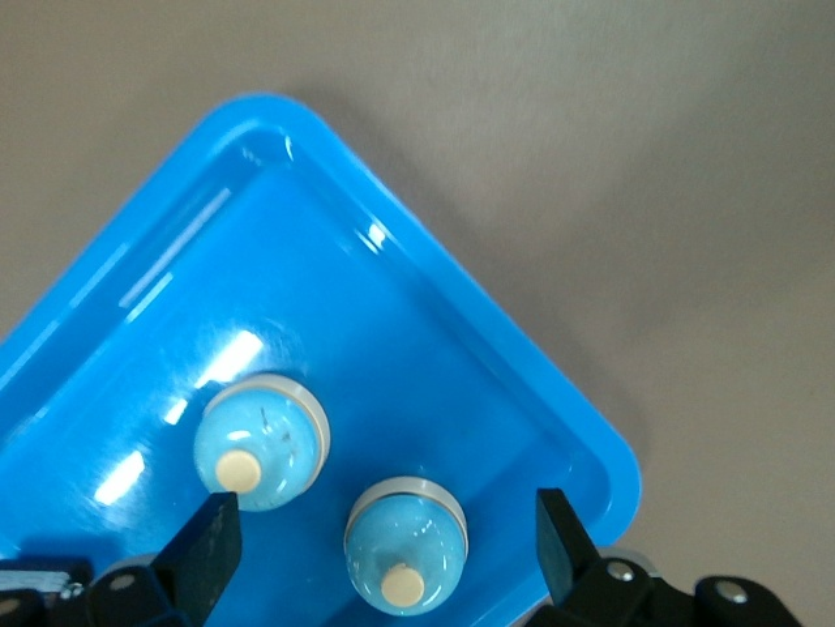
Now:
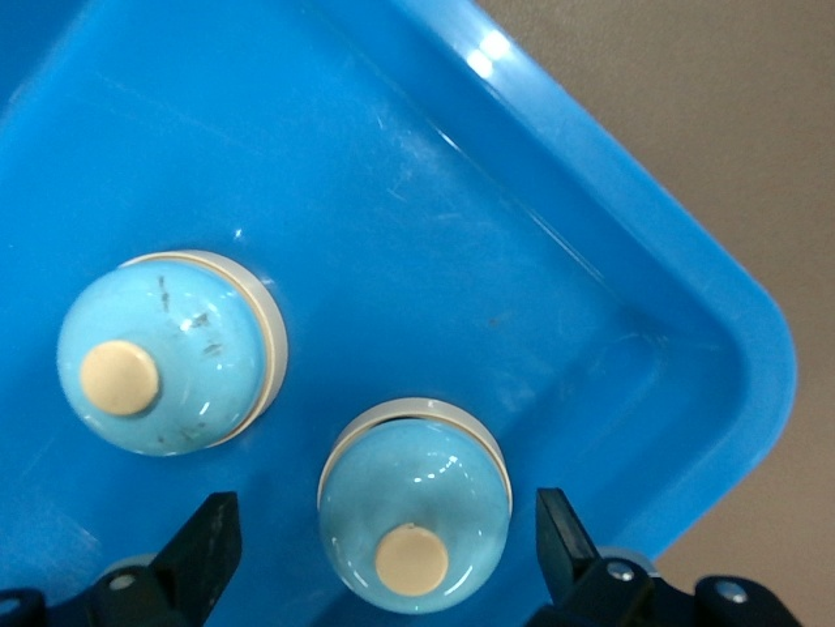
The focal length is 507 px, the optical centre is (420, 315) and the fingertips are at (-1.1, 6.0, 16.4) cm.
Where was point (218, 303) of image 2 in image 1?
[295, 425]
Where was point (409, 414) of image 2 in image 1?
[406, 491]
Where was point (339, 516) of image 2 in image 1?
[360, 554]
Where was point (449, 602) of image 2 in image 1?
[425, 610]
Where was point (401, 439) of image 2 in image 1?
[400, 508]
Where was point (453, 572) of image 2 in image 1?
[427, 593]
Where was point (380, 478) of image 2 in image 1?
[386, 533]
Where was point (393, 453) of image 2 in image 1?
[394, 517]
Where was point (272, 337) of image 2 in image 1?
[323, 438]
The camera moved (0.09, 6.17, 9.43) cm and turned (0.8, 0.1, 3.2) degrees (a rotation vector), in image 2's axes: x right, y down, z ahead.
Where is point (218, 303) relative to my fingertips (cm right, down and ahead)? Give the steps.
Match in image 1: (295, 425)
Lens distortion: small
Without the rotation = (295, 425) rotated by (-0.8, -0.1, -3.2) degrees = (300, 439)
Parallax in y = 439 − 303 = 136 px
Pixels from centre = 439 − 315 = 124 px
Depth = (focal length × move down − pixels from centre × move ahead) / parallax = (507 × 6.17 − 124 × 9.43) / 136 = (3128.19 − 1169.32) / 136 = 1958.87 / 136 = 14.4 cm
Right of the camera = (x − centre x) × depth / focal length = (218 − 420) × 14.4 / 507 = -5.7 cm
Down from the camera = (y − centre y) × depth / focal length = (303 − 315) × 14.4 / 507 = -0.3 cm
From the fingertips = (right, down, depth) − fingertips = (-5.7, -0.3, 14.4) − (-1.1, 6.0, 16.4) = (-4.6, -6.3, -2.0) cm
Between the fingers? no
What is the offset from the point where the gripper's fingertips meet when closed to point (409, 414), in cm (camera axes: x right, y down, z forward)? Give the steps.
Match in image 1: (406, 491)
Lens distortion: small
Without the rotation = (406, 491) rotated by (-0.8, -0.1, -3.2) degrees = (415, 500)
Parallax in y = 500 − 414 = 86 px
Pixels from centre = 500 − 315 = 185 px
Depth = (focal length × move down − pixels from centre × move ahead) / parallax = (507 × 6.17 − 185 × 9.43) / 86 = (3128.19 − 1744.55) / 86 = 1383.64 / 86 = 16.1 cm
Right of the camera = (x − centre x) × depth / focal length = (409 − 420) × 16.1 / 507 = -0.3 cm
Down from the camera = (y − centre y) × depth / focal length = (414 − 315) × 16.1 / 507 = 3.1 cm
From the fingertips = (right, down, depth) − fingertips = (-0.3, 3.1, 16.1) − (-1.1, 6.0, 16.4) = (0.8, -2.9, -0.3) cm
Between the fingers? no
